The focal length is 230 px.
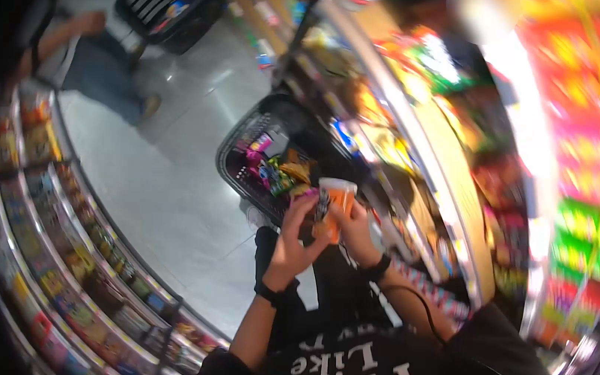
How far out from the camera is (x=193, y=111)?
3.729ft

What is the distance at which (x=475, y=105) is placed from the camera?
33.2 cm

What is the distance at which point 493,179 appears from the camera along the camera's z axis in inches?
16.23

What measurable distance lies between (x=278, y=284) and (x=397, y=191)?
0.564m

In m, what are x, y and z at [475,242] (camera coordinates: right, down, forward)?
(0.524, 0.169, 0.525)

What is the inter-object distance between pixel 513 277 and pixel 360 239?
65.4 centimetres

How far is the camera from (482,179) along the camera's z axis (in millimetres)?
443

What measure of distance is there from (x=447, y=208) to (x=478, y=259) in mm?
267

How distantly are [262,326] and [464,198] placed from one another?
0.562 meters

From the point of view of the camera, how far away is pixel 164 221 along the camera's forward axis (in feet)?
4.344

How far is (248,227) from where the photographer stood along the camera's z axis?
1.227m

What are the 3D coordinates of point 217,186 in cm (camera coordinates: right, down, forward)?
(-45.9, -0.9, 121.8)

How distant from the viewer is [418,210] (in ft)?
2.522

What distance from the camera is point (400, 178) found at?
2.433ft

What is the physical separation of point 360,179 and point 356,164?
0.089m

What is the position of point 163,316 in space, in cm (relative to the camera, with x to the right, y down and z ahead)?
(-83.5, 74.2, 101.9)

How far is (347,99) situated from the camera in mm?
634
